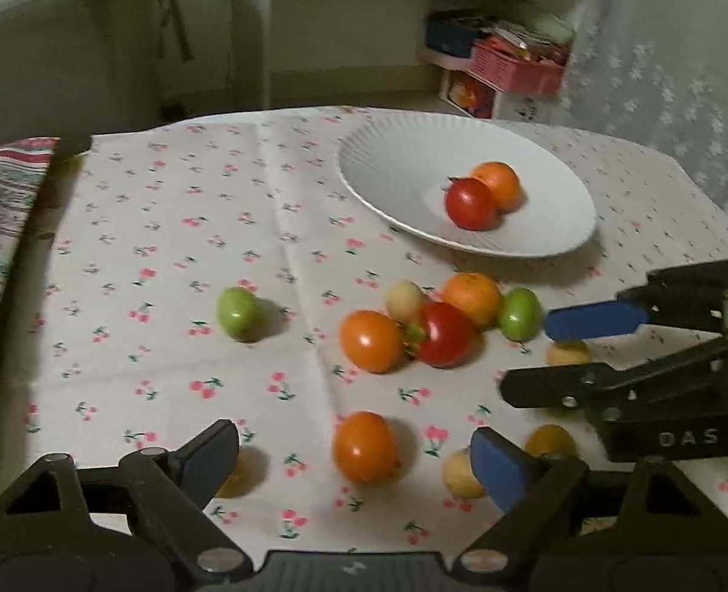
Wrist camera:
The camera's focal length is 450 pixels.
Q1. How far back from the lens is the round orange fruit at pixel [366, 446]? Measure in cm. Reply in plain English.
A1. The camera is 19.1 centimetres from the round orange fruit at pixel [366, 446].

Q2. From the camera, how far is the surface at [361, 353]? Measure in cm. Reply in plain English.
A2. The camera is 23.7 centimetres from the surface at [361, 353].

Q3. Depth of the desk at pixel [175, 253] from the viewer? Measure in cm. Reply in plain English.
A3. Looks like 30.3 centimetres.

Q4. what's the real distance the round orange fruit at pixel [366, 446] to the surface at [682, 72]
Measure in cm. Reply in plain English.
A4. Around 109.3 centimetres, point to point.

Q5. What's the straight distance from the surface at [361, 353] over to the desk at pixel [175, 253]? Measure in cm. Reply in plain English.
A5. It comes to 16.2 centimetres.

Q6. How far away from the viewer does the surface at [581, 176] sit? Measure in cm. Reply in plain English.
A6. 45.9 centimetres.

